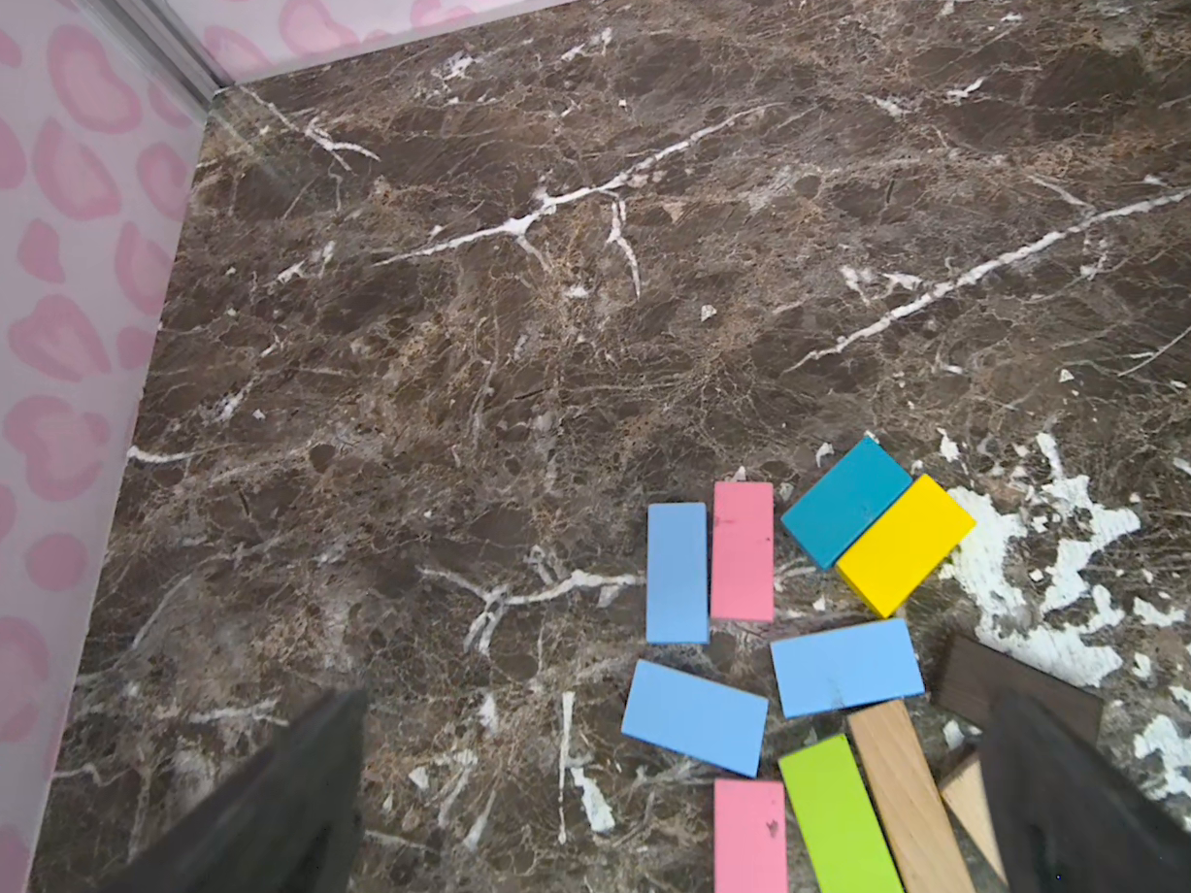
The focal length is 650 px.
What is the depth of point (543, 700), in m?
0.309
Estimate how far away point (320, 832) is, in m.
0.084
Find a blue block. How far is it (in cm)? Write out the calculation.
Position in the image: (688, 713)
Edges: (629, 697), (762, 739)
Apparent span = √((762 - 629)² + (739 - 697)²) = 139 px
True span ≈ 6.0 cm
Distance from the camera = focal length × true span / apparent span = 650 × 6.0 / 139 = 28.1 cm
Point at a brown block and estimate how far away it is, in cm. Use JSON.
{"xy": [935, 876], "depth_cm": 24.8}
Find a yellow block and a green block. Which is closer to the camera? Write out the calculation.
Yellow block: pixel (928, 523), depth ≈ 30.1 cm
Green block: pixel (857, 876), depth ≈ 25.1 cm
Comparison: 25.1 < 30.1
Answer: green block
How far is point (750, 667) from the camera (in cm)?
30.1
